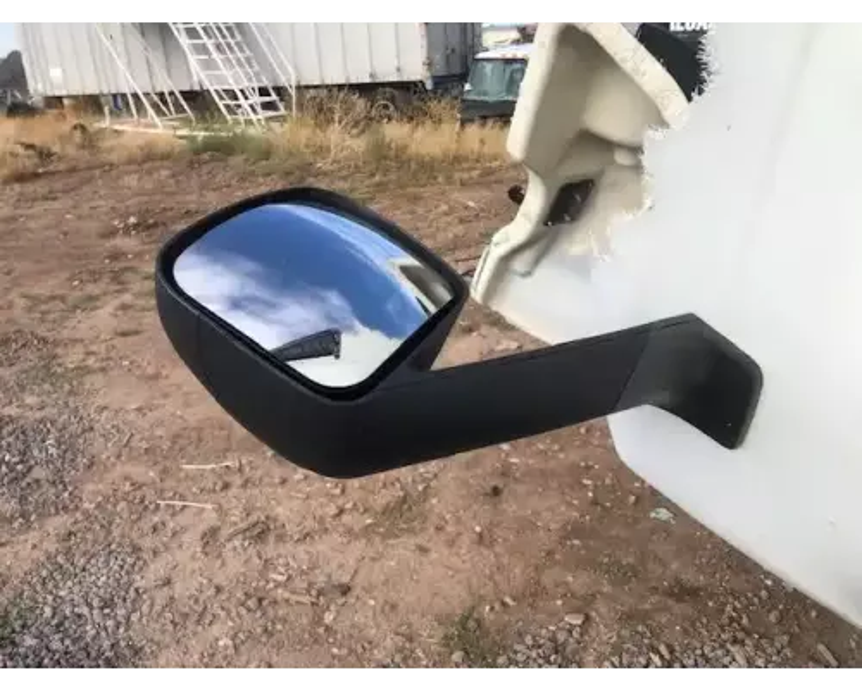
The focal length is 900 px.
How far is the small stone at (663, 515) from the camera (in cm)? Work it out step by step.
Edges: (649, 512), (673, 517)
True size ≈ 5.2 cm
Size in pixels = √((673 - 649)² + (517 - 512)²) = 25 px
Depth = focal length · true size / size in pixels = 900 · 5.2 / 25 = 187.2 cm
